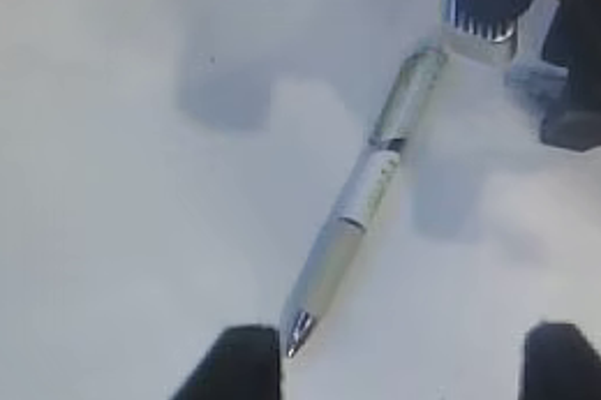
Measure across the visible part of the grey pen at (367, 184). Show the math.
Physical span ≈ 13.7 cm
Endpoints: (287, 350), (435, 45)
Span in the image = sqrt((435 - 287)^2 + (350 - 45)^2) = 339 px
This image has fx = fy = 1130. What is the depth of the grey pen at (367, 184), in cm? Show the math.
Depth = focal length * physical span / span in the image = 1130 * 13.7 / 339 = 45.7 cm
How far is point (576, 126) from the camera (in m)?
0.42
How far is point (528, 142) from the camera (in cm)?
47.1
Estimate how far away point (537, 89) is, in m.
0.48
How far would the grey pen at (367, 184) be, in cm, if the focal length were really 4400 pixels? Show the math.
Depth = focal length * physical span / span in the image = 4400 * 13.7 / 339 = 177.8 cm
